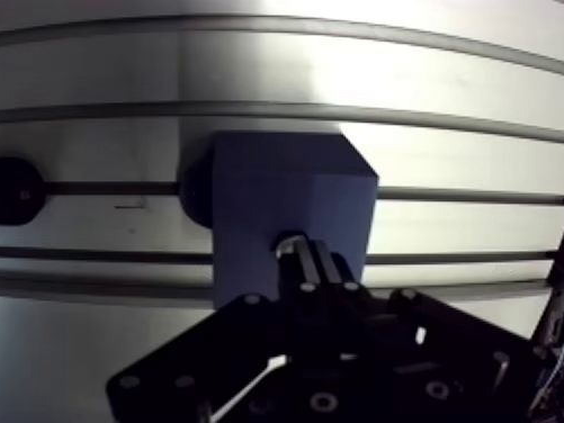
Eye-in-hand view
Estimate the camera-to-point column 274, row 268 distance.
20.5 cm
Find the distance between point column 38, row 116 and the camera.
23.2 cm
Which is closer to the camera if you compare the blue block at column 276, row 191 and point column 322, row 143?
The blue block at column 276, row 191
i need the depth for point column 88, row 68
21.9 cm
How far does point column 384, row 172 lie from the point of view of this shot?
26.7 cm
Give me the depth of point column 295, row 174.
18.8 cm
